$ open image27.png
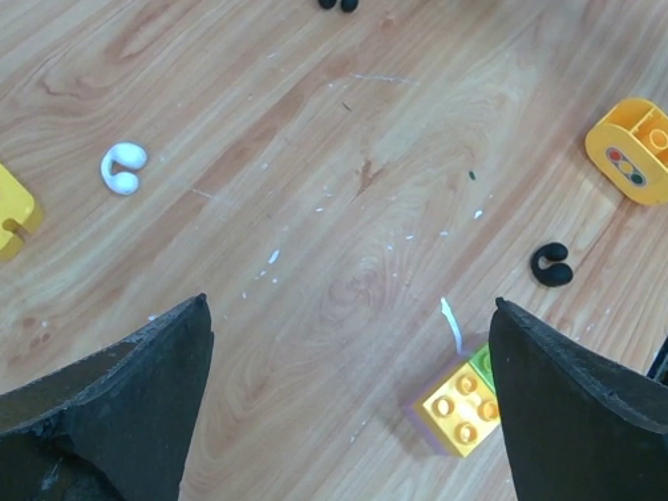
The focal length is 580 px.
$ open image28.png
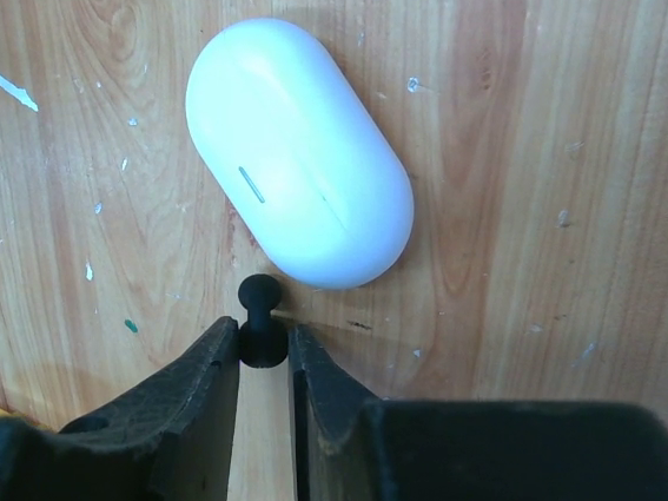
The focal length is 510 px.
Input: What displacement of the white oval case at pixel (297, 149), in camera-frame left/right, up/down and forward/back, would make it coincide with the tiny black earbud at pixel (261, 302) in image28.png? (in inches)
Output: 0.4 left; 1.4 down; 1.4 forward
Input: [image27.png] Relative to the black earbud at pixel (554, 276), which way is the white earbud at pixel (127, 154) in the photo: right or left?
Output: left
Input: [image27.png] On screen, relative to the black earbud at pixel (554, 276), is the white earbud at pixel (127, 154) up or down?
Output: up
